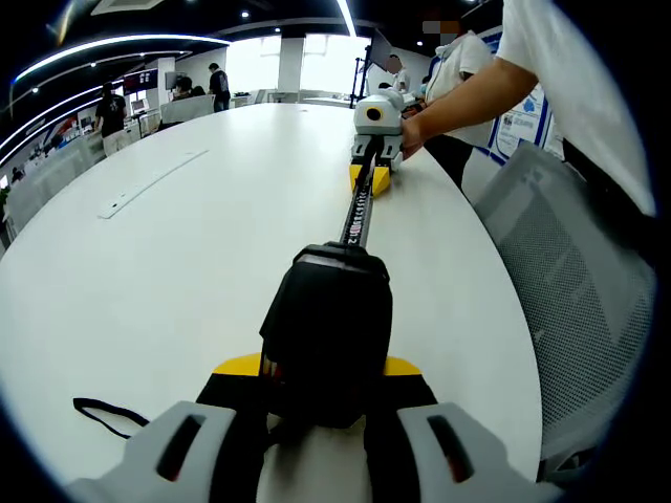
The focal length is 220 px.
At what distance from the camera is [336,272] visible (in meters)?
0.079

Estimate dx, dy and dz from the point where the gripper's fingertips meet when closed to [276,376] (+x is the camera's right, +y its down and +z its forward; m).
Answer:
(-0.024, -0.009, -0.036)

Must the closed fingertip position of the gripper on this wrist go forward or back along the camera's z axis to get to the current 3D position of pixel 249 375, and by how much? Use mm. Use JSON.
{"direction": "back", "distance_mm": 34}

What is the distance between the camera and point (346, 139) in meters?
0.571

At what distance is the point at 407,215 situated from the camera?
282mm

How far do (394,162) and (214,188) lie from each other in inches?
10.64

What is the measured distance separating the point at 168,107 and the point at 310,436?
81.97 inches

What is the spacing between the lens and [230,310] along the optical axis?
14.9 cm

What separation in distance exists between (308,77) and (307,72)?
130 mm

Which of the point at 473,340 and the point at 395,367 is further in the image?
the point at 473,340

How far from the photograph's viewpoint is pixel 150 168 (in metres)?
0.351

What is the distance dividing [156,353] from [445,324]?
22.5 centimetres

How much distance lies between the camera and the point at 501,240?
282mm

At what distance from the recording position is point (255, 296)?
16.2 cm

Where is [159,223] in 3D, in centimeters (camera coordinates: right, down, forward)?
(-20.4, -4.0, 21.3)

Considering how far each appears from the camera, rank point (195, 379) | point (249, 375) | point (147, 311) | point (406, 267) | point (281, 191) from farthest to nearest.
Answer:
1. point (281, 191)
2. point (406, 267)
3. point (147, 311)
4. point (195, 379)
5. point (249, 375)

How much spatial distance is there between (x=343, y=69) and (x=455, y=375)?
6.023 metres

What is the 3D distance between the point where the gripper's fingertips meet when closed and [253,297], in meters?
0.080

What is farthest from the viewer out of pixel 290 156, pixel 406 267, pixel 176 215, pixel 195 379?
pixel 290 156

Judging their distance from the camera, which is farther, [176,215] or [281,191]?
[281,191]

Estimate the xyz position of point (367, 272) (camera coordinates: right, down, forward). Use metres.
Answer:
(0.015, 0.006, 0.079)

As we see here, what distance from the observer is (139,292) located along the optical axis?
0.467 ft

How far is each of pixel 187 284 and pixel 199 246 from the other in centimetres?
4.9

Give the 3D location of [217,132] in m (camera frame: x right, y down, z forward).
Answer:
(-0.355, -0.402, 0.575)

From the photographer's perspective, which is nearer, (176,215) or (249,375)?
(249,375)

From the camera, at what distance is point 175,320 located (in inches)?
5.28

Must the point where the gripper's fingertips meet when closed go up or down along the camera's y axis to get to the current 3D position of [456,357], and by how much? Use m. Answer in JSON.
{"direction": "down", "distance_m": 0.020}
